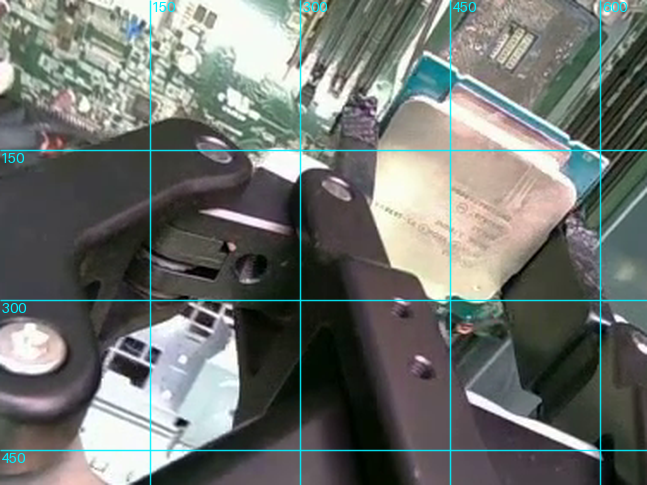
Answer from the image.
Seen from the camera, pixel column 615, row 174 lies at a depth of 312 millimetres.
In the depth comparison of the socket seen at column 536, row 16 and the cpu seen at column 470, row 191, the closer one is the cpu.
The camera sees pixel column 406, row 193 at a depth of 143 millimetres.
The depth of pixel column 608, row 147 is 305 millimetres.
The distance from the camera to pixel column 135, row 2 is 300 millimetres.
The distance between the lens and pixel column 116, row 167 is 92 millimetres.
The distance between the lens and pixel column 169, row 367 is 345 millimetres.
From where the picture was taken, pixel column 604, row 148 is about 307 millimetres away.
